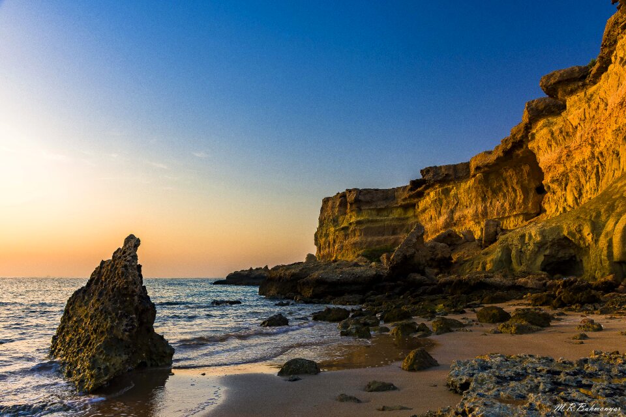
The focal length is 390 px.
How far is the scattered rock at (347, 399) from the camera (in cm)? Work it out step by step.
Edges: (335, 399), (362, 401)
Actual span ≈ 32.9 cm
Span in the image = √((362 - 335)² + (401 - 399)²) = 27 px
Distance = focal length · actual span / span in the image = 390 · 32.9 / 27 = 475.2 cm
